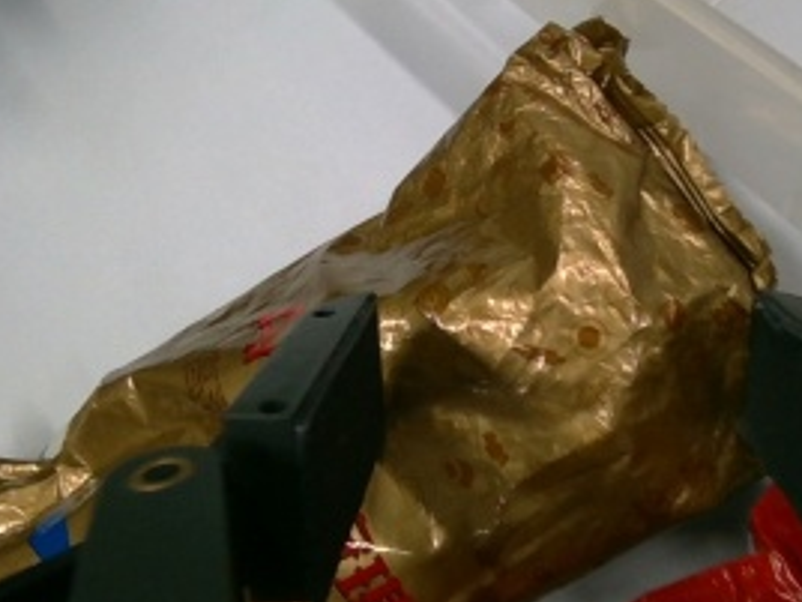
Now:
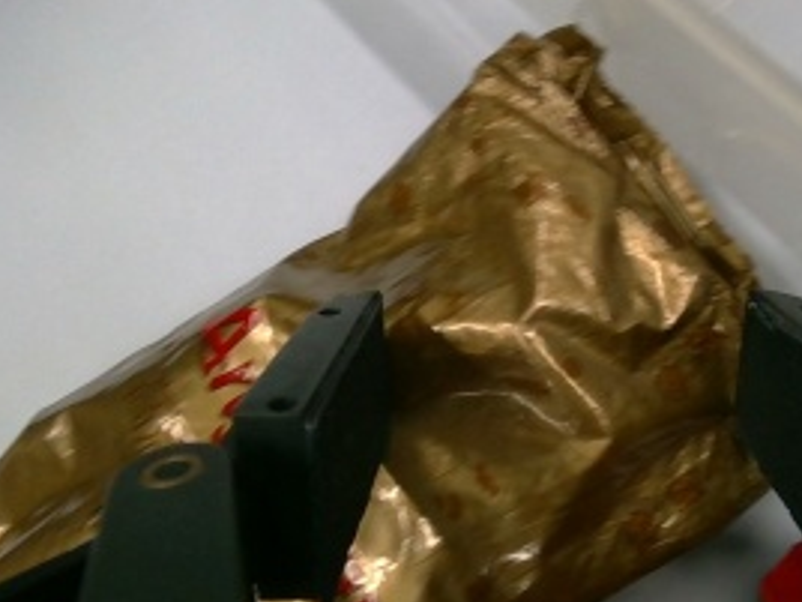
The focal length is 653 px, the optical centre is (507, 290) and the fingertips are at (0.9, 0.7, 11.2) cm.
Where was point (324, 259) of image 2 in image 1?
[364, 242]
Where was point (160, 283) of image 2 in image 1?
[210, 270]
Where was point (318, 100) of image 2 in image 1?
[351, 108]
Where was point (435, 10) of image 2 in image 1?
[455, 25]
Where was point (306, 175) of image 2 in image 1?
[341, 175]
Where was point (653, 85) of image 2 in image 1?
[667, 78]
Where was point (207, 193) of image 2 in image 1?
[253, 193]
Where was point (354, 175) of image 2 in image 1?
[384, 174]
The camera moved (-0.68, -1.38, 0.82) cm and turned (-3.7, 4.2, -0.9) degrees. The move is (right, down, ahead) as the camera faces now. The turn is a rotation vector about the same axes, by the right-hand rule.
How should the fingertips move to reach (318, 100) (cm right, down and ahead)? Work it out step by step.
Same point in image 1: (351, 108)
Lens distortion: small
With the camera's turn undone = (351, 108) rotated by (3.7, -4.2, 0.9) degrees = (299, 54)
Disparity in y = 54 - 100 = -46 px
Pixels from centre = 54 - 290 = -236 px
Depth = (focal length * move down - pixels from centre * move ahead) / disparity = (653 * (-1.38) - (-236) * 0.82) / (-46) = (-901.14 - (-193.52)) / (-46) = -707.62 / (-46) = 15.4 cm
Right of the camera = (x - centre x) * depth / focal length = (318 - 507) * 15.4 / 653 = -4.5 cm
Down from the camera = (y - centre y) * depth / focal length = (100 - 290) * 15.4 / 653 = -4.5 cm
From the fingertips = (right, down, depth) - fingertips = (-4.5, -4.5, 15.4) - (0.9, 0.7, 11.2) = (-5.4, -5.2, 4.2) cm
If I closed now, would that point be between the fingertips? no
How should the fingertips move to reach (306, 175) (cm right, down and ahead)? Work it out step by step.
Same point in image 1: (341, 175)
Lens distortion: small
With the camera's turn undone = (341, 175) rotated by (3.7, -4.2, 0.9) degrees = (288, 125)
Disparity in y = 125 - 175 = -50 px
Pixels from centre = 125 - 290 = -165 px
Depth = (focal length * move down - pixels from centre * move ahead) / disparity = (653 * (-1.38) - (-165) * 0.82) / (-50) = (-901.14 - (-135.3)) / (-50) = -765.84 / (-50) = 15.3 cm
Right of the camera = (x - centre x) * depth / focal length = (306 - 507) * 15.3 / 653 = -4.7 cm
Down from the camera = (y - centre y) * depth / focal length = (175 - 290) * 15.3 / 653 = -2.7 cm
From the fingertips = (right, down, depth) - fingertips = (-4.7, -2.7, 15.3) - (0.9, 0.7, 11.2) = (-5.6, -3.4, 4.1) cm
If I closed now, would that point be between the fingertips? no
